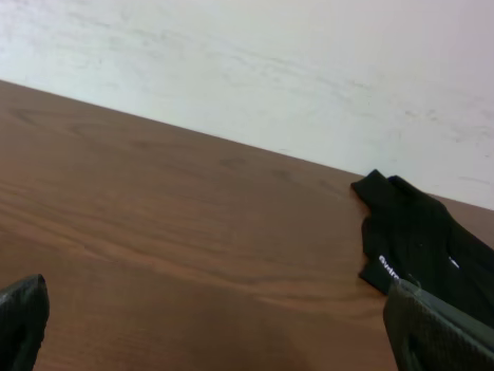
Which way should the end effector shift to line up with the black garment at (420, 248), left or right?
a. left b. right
b.
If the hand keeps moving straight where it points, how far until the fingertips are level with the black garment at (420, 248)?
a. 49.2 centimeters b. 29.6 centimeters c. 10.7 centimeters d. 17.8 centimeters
b.
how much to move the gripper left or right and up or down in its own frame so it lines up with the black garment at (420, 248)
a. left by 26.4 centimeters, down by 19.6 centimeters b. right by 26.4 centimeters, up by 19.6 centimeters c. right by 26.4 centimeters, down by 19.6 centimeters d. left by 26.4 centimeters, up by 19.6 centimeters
c.
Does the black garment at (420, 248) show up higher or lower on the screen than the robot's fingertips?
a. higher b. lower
a.
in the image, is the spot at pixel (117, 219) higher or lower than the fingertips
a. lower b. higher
b.
